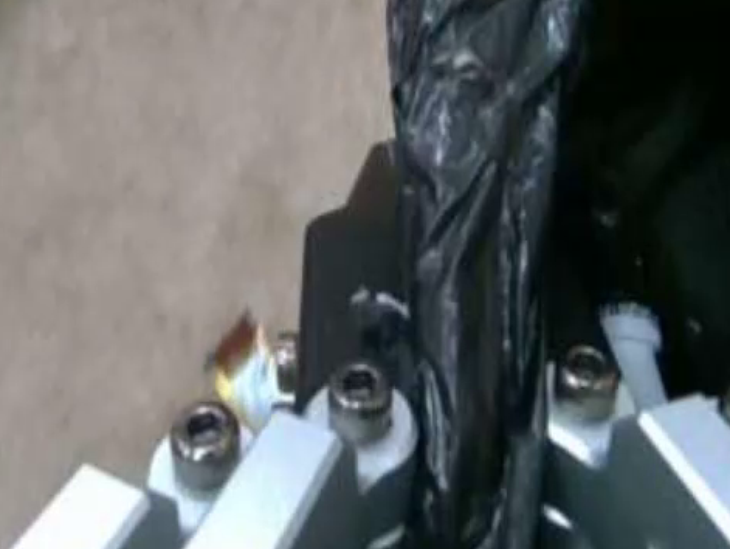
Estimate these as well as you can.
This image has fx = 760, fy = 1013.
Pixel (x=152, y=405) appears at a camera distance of 46.1 cm.
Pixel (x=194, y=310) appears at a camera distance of 49.7 cm.
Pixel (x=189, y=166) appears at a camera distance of 55.8 cm.
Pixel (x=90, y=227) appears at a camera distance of 52.8 cm.
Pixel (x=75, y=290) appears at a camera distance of 49.8 cm.
